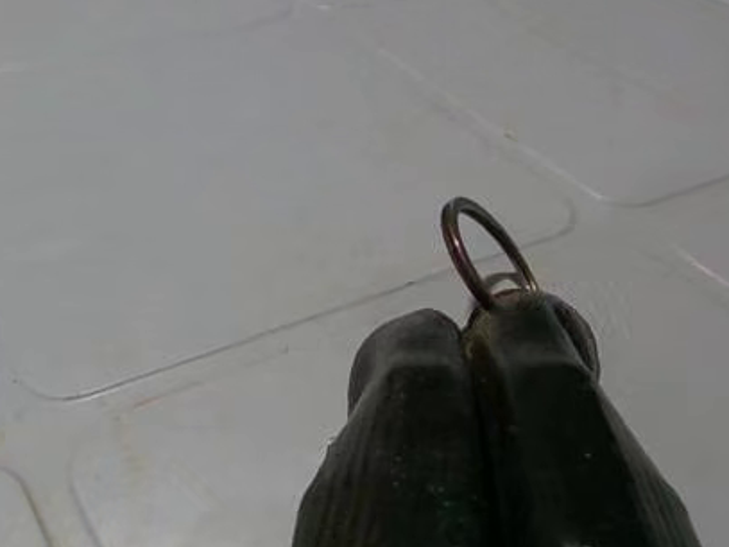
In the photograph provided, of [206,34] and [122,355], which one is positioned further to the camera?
[206,34]

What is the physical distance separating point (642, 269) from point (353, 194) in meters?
0.057

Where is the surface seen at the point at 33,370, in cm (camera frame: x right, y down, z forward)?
(-5.1, 1.5, 11.3)

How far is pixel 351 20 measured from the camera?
0.207m

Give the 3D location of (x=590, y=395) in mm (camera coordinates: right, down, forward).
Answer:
(22, 12, 70)

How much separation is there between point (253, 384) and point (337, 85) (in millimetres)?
94

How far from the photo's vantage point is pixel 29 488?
9.8 cm

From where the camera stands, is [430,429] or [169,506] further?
[169,506]

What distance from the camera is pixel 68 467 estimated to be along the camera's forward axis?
10.0 centimetres

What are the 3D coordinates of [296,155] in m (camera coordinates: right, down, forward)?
(-0.014, -0.025, 0.156)

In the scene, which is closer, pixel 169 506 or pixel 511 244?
pixel 169 506

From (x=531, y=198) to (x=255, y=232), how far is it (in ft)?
0.180

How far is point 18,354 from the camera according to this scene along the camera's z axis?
115mm

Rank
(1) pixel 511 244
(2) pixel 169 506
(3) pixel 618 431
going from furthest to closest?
(1) pixel 511 244 > (2) pixel 169 506 > (3) pixel 618 431

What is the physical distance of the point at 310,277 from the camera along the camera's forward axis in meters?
0.127

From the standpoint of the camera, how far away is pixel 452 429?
6.8cm

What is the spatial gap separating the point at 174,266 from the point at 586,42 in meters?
0.132

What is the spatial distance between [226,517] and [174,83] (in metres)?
0.119

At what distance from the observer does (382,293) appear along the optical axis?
124 millimetres

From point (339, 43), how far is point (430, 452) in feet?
0.500

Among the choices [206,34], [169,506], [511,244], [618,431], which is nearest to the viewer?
[618,431]

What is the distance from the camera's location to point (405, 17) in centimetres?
20.9

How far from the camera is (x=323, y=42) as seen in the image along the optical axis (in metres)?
0.197
